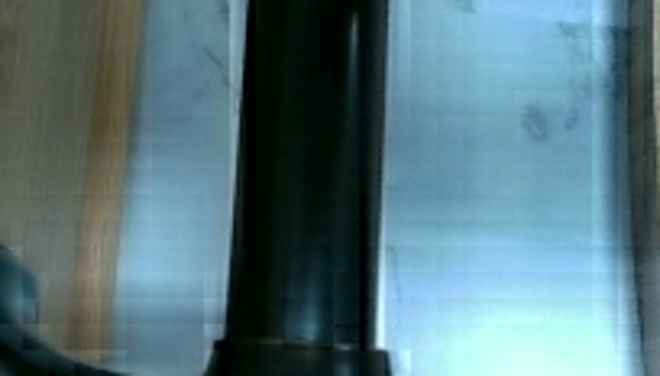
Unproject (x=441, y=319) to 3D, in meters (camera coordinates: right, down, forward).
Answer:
(0.023, 0.027, 0.208)

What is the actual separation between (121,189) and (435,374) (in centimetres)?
7.6

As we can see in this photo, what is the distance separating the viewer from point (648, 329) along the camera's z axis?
20.3cm

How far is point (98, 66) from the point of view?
203 mm

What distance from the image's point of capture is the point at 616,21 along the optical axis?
21.6 cm

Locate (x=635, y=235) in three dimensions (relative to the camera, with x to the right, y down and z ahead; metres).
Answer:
(0.062, 0.009, 0.207)

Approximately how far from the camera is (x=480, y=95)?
0.705 ft

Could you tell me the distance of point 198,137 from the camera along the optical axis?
21.6 centimetres

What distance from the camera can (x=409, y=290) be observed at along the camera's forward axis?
0.686 ft

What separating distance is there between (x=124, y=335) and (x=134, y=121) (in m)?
0.046

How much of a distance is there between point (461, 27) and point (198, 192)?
67 mm

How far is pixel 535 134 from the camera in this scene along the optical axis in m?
0.213

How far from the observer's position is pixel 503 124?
214mm

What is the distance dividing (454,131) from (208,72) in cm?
5.5

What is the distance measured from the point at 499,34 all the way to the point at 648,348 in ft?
0.232

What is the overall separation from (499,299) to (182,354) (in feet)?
0.217

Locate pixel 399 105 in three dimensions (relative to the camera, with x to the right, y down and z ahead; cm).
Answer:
(1.5, -1.8, 21.5)

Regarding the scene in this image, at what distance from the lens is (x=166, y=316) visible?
21.0 centimetres
